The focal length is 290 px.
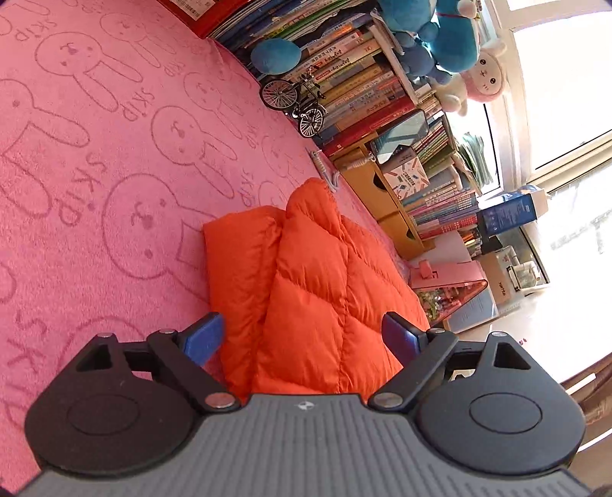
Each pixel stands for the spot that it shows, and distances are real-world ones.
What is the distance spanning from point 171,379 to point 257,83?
0.486 metres

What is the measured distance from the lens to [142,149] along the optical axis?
6.87 inches

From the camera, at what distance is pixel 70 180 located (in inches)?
4.61

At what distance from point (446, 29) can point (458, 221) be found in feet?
2.048

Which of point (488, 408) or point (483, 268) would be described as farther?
point (483, 268)

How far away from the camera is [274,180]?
0.345 metres

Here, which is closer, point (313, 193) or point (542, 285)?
point (313, 193)

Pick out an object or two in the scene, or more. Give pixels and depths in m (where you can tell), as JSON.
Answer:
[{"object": "pink rabbit-print blanket", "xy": [96, 161], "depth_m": 0.136}, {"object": "white cable", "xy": [322, 168]}, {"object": "orange quilted puffer garment", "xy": [306, 291], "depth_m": 0.173}, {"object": "toy bicycle", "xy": [295, 103], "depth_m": 0.454}]

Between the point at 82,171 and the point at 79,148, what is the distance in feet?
0.059

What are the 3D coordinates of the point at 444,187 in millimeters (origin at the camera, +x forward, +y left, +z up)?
(721, -389, 168)

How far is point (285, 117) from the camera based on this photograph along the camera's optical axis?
490 millimetres

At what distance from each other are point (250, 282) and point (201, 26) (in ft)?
1.337

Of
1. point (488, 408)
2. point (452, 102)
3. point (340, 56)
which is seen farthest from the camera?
point (452, 102)

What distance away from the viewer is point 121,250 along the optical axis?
0.136 metres

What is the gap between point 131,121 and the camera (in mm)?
172

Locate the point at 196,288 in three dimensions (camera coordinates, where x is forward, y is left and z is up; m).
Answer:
(0.177, 0.072, -0.026)

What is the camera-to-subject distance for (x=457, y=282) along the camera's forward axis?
74.9cm

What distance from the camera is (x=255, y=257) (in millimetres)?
175
